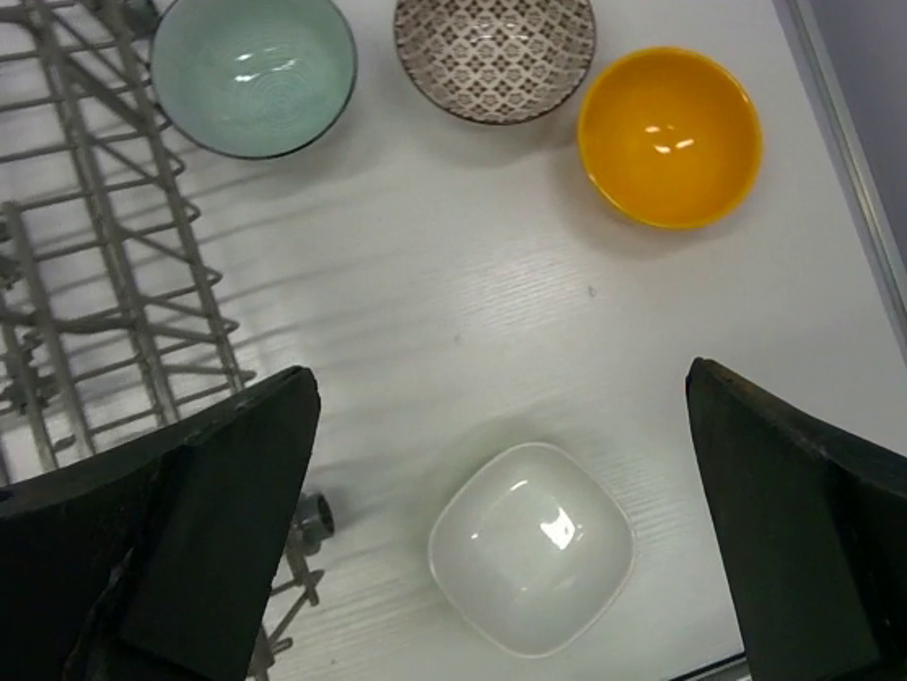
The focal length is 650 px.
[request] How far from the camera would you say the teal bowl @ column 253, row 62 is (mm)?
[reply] Looks like 388 mm.
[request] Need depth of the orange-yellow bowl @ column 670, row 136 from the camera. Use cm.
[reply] Its depth is about 41.5 cm.
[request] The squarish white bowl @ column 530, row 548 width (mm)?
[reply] roughly 105 mm
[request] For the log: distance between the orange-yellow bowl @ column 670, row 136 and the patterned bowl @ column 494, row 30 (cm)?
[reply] About 13.4 cm, straight-line.
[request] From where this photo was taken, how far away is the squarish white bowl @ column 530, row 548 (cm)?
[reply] 38.9 cm, roughly.
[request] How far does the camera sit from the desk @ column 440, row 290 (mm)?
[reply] I'd say 406 mm.
